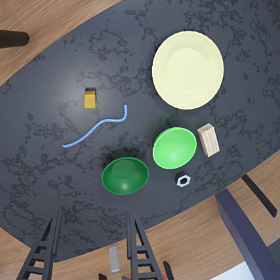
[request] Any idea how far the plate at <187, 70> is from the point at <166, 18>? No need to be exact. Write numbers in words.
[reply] one hundred twenty-three millimetres
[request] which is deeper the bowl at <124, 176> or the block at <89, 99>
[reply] the bowl
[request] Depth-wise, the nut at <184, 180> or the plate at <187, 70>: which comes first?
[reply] the plate
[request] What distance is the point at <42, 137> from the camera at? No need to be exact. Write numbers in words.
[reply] four hundred eighteen millimetres
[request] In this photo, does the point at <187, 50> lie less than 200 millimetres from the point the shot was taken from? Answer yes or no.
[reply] no
